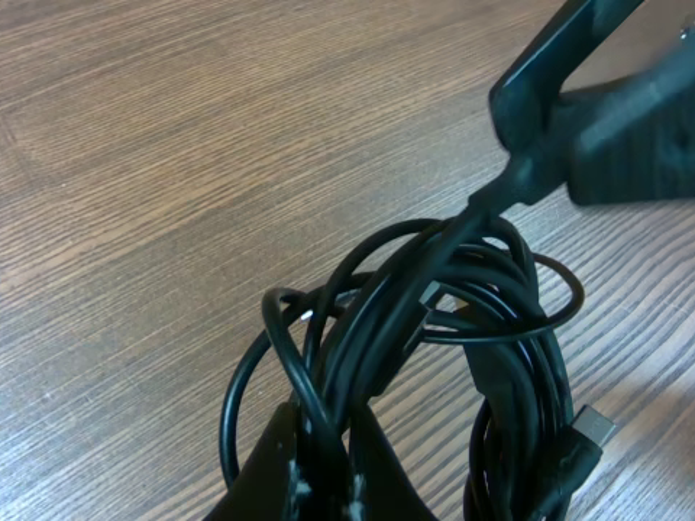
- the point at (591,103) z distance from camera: 8.3 cm
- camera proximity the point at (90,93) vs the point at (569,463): The point at (569,463)
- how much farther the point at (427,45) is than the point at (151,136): 7.6 cm
